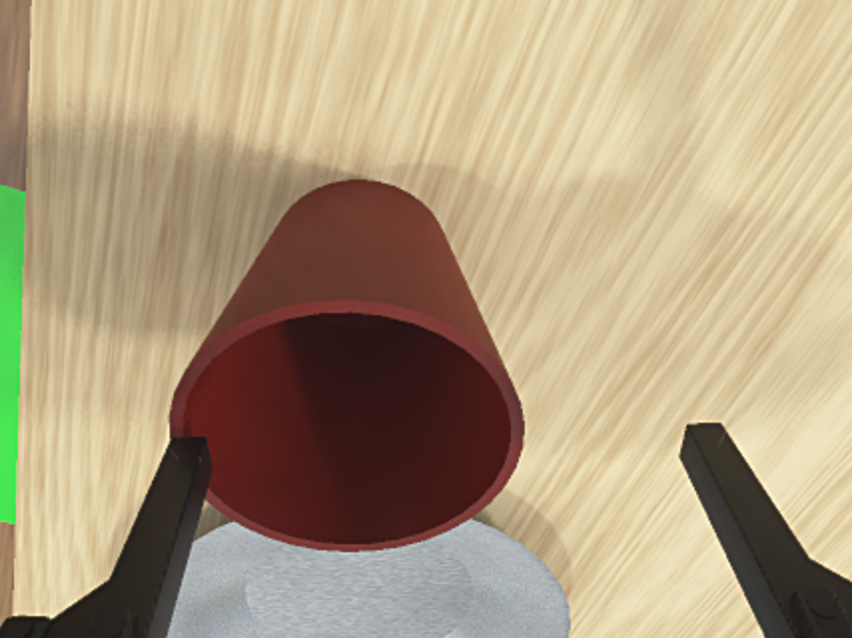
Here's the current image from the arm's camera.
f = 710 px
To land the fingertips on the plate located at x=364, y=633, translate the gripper 0.03 m to the left, 0.20 m down and 0.08 m forward.
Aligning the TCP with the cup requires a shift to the left.
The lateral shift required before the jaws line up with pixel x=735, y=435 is 0.12 m to the right.
